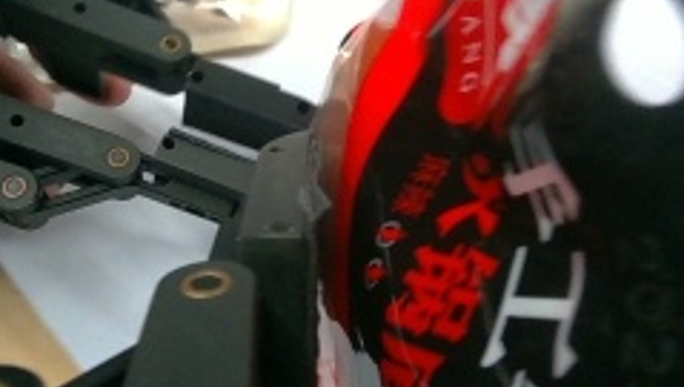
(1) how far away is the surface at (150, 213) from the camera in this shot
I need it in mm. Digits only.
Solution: 206
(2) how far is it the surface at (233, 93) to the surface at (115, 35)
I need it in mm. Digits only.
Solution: 34
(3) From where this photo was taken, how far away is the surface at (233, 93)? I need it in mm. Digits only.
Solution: 154
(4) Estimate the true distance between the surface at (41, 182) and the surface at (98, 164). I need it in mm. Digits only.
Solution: 13
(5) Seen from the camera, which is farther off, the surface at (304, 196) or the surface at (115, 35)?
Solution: surface at (115, 35)
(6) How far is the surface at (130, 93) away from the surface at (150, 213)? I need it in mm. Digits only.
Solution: 43
